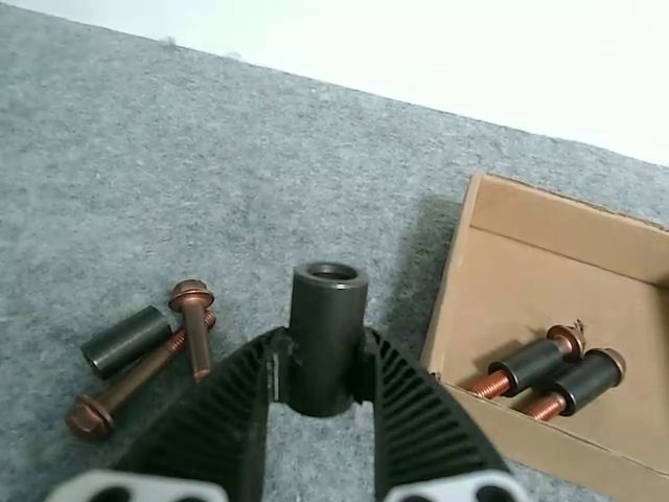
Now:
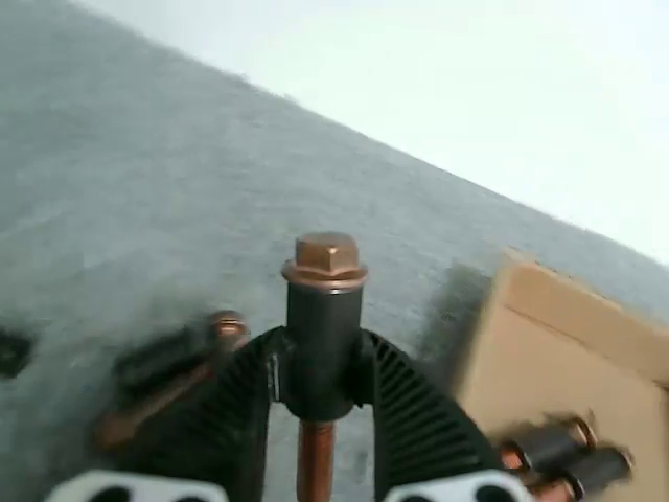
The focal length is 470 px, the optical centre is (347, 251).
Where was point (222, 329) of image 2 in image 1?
[186, 300]
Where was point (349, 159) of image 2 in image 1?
[297, 108]
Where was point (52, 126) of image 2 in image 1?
out of view
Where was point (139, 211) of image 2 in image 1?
[78, 197]
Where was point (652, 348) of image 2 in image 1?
[630, 244]
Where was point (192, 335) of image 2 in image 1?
[154, 312]
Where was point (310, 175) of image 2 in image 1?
[258, 130]
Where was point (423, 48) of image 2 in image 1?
out of view
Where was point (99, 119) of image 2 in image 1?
[20, 109]
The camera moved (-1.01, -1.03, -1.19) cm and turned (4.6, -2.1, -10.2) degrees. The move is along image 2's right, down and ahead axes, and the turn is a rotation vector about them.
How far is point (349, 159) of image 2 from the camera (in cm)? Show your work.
In image 1: (297, 108)
Lens distortion: small
Corrected for the turn = (297, 108) rotated by (-4.6, 2.1, 10.2) degrees = (337, 144)
Disparity in y = 144 − 159 = -15 px
Pixels from centre = 144 − 251 = -107 px
Depth = (focal length × move down − pixels from centre × move ahead) / disparity = (470 × (-1.03) − (-107) × (-1.19)) / (-15) = (-484.1 − 127.33) / (-15) = -611.43 / (-15) = 40.8 cm
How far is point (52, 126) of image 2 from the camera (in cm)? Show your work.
In image 1: out of view, so can't triangulate
Estimated depth ≈ 32.8 cm
